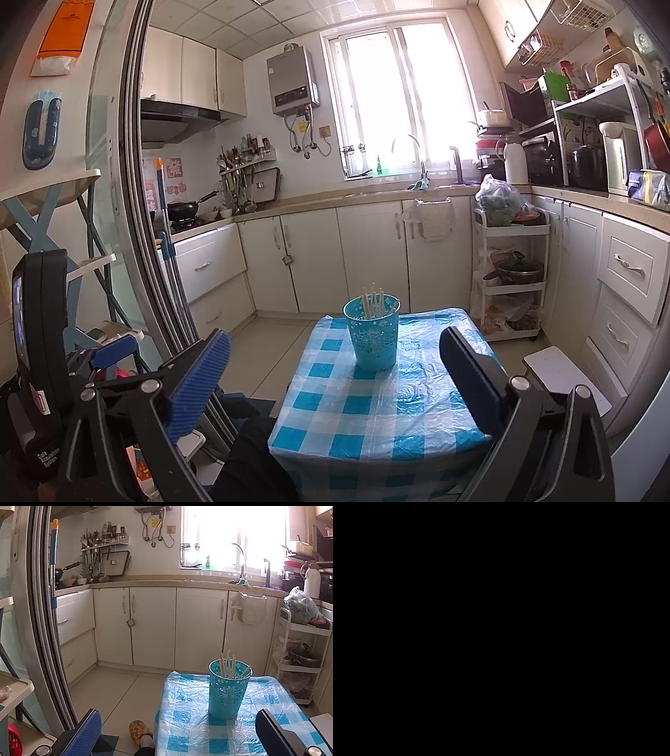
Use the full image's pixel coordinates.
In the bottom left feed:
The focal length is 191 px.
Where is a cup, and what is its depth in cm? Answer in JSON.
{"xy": [228, 693], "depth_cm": 50.9}
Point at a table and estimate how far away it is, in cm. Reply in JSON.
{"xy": [219, 753], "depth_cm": 43.6}
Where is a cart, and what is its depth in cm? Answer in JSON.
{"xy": [300, 668], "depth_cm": 107.1}
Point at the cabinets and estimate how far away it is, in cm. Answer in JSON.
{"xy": [166, 629], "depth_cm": 143.5}
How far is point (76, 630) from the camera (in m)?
1.293
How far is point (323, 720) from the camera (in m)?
0.700
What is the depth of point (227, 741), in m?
0.476
